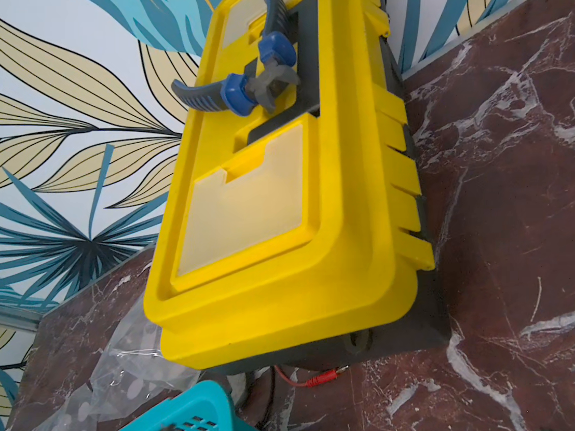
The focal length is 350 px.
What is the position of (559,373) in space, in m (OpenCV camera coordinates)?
(0.189, 0.102, 0.206)

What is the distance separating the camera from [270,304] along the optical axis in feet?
0.597

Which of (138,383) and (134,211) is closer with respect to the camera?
(138,383)

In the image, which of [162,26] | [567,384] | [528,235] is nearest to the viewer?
[567,384]

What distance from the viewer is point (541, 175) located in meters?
0.277

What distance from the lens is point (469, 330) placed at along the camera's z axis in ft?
0.848

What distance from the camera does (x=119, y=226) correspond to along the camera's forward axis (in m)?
0.684

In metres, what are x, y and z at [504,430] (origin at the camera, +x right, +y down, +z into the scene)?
(0.153, 0.142, 0.213)

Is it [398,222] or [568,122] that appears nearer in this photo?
[398,222]

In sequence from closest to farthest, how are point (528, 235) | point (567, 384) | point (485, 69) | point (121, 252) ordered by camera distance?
point (567, 384) < point (528, 235) < point (485, 69) < point (121, 252)

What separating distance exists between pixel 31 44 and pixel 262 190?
0.407 metres

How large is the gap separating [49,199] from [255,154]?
53.0 centimetres

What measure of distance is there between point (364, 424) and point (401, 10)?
0.434m

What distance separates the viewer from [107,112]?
0.530 meters

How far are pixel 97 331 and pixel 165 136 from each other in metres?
0.341

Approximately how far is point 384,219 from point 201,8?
372mm

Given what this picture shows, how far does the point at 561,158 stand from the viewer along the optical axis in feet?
0.891

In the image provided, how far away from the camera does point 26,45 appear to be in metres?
0.470

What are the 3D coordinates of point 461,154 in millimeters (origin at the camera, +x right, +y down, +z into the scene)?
(180, -59, 340)

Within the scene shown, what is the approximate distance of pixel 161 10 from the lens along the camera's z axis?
1.449ft

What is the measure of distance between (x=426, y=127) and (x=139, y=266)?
52.9 centimetres

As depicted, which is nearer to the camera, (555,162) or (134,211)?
(555,162)

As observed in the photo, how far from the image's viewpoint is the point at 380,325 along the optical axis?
0.171m
